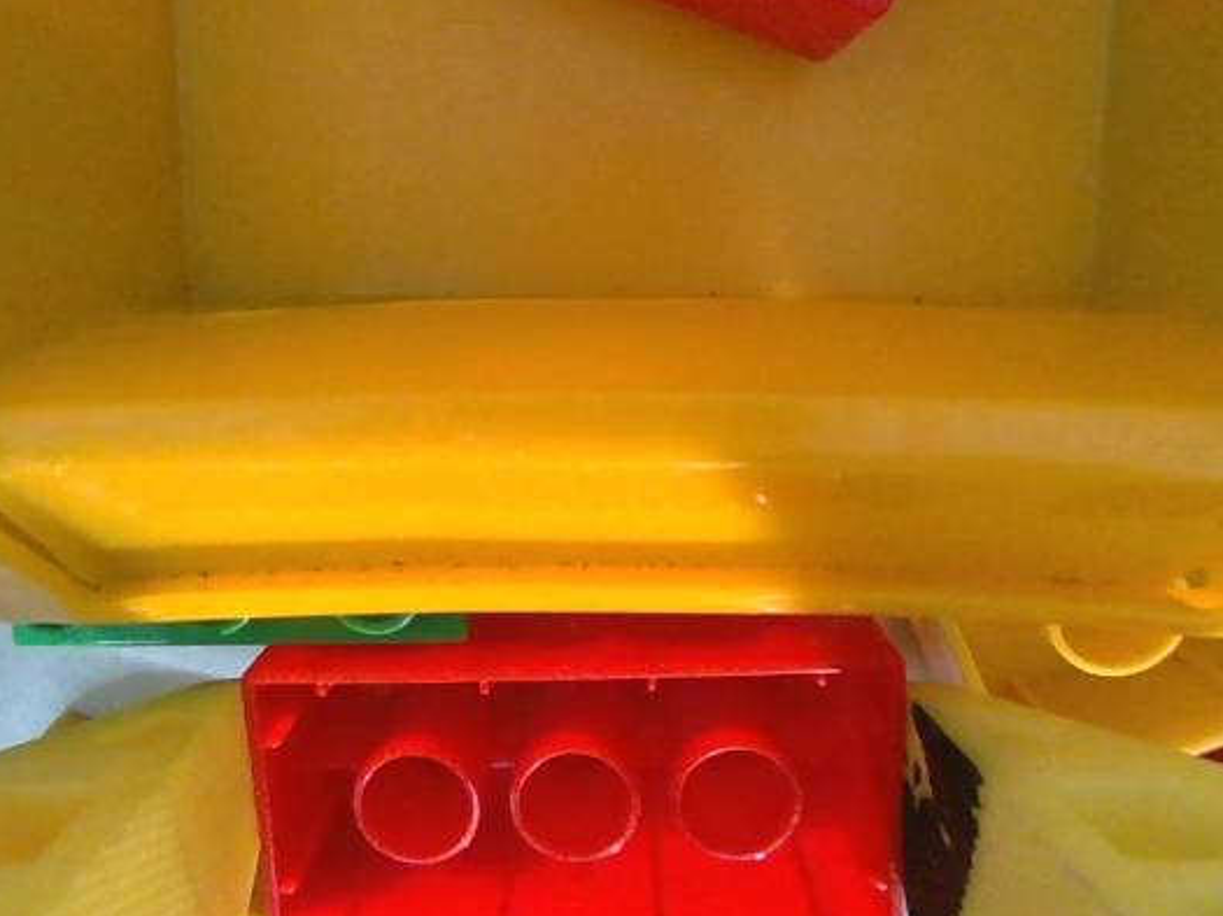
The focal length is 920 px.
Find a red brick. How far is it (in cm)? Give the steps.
Location: (576, 781)
Opposite edges: (257, 779), (902, 779)
Apparent span = 902 - 257 = 645 px
Real span: about 6.1 cm
Depth = focal length * real span / apparent span = 920 * 6.1 / 645 = 8.7 cm
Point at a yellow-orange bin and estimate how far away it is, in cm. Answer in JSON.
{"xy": [595, 446], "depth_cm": 6.6}
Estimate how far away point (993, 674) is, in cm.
9.5
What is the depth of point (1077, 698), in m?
0.093
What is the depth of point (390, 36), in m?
0.101
